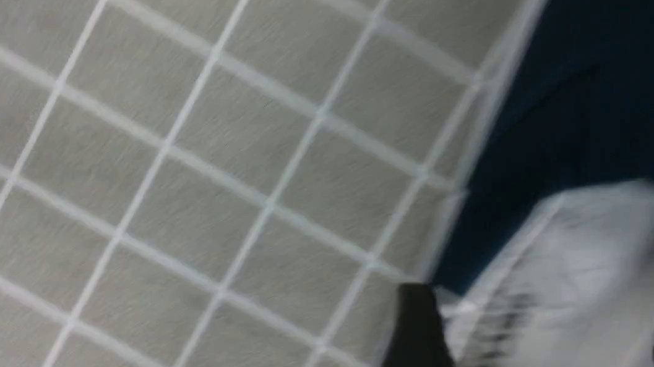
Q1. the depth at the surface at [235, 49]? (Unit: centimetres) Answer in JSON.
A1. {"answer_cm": 21.4}

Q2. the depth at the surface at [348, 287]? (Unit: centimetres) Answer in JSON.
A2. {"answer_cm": 22.3}

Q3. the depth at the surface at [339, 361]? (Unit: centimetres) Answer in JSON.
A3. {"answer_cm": 22.6}

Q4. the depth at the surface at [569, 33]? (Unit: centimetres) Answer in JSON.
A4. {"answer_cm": 21.3}

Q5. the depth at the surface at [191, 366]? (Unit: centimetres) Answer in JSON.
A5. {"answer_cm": 22.7}

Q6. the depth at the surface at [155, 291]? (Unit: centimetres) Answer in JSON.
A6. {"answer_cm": 22.4}

